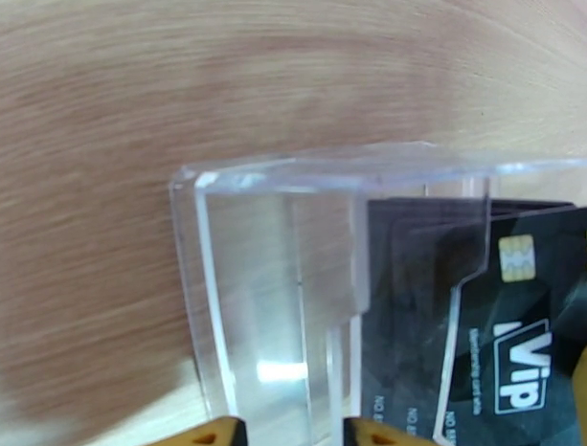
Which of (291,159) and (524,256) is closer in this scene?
(524,256)

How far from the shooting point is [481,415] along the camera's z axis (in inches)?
3.75

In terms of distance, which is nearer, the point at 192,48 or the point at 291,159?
the point at 192,48

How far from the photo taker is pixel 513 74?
0.180 metres

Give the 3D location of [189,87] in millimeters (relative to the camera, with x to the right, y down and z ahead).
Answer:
(-25, -33, 91)

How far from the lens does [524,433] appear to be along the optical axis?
91 mm

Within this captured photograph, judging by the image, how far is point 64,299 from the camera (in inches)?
3.18

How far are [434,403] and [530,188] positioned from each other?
0.160 metres

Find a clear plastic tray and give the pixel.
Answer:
[263,280]

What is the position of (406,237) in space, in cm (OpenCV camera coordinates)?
(2.9, 0.4, 10.0)

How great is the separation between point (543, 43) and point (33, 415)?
0.315m

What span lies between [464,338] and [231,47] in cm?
9.5

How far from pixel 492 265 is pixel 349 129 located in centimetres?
5.9

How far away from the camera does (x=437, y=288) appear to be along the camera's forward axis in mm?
96

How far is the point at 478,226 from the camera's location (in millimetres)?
89

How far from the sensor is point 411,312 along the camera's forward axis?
0.101 metres

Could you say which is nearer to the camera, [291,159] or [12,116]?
[12,116]

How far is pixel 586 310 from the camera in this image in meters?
0.079
